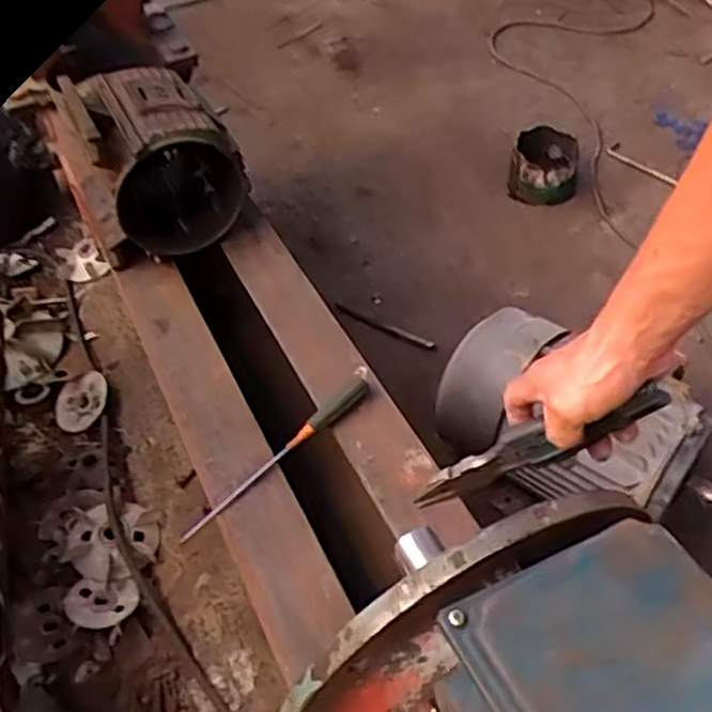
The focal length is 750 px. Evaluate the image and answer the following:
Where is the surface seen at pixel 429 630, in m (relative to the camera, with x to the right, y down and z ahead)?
(0.042, 0.159, 0.435)

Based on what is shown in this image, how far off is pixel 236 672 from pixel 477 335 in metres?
0.59

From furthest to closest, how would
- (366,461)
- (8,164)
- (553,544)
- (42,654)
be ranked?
(8,164), (42,654), (366,461), (553,544)

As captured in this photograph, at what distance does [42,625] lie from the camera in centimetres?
107.2

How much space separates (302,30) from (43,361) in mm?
1237

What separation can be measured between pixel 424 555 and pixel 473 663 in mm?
229

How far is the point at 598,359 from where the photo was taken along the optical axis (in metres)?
0.50

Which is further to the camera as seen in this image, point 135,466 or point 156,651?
point 135,466

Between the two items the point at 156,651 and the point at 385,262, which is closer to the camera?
the point at 156,651

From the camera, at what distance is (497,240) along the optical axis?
1.64 meters

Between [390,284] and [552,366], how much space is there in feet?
3.55

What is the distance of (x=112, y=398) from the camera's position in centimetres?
139.0

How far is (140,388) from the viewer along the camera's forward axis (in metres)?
1.39

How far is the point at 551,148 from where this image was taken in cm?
161.5

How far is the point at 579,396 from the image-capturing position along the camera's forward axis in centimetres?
50.8

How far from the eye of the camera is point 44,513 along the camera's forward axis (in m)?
1.20

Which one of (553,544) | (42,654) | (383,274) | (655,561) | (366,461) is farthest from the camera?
(383,274)

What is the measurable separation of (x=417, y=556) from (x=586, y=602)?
24.0 centimetres

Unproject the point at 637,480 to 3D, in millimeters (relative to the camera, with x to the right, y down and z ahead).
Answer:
(372, 164, 995)

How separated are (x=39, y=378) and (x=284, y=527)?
2.869ft

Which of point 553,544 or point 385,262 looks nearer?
point 553,544

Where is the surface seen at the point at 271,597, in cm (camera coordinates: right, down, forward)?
(-8.1, 22.9, 71.4)

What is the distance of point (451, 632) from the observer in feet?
1.15
